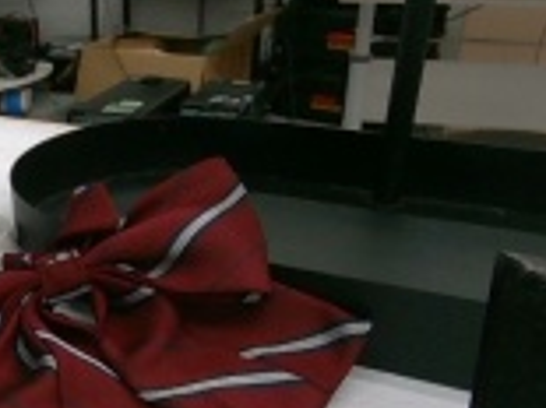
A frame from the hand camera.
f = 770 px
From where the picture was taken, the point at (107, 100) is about 1750 mm away.
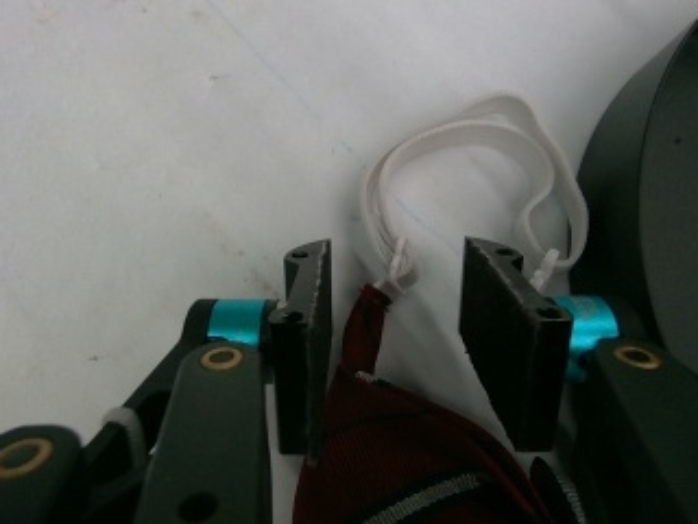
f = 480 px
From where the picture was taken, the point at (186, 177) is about 121 mm away.
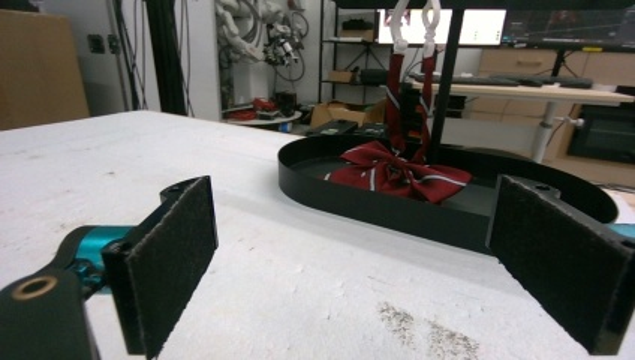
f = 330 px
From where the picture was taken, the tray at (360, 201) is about 265 mm away.
